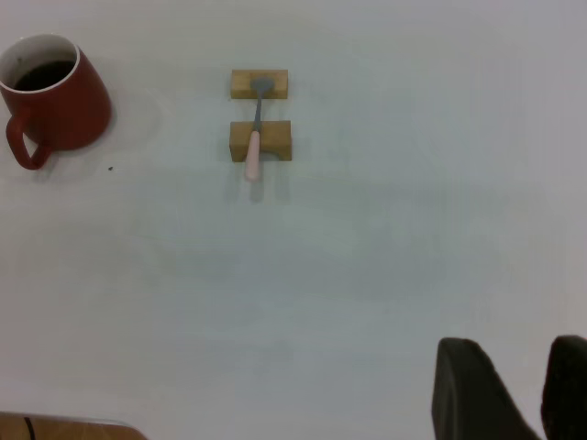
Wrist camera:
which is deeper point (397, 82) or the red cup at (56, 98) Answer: Point (397, 82)
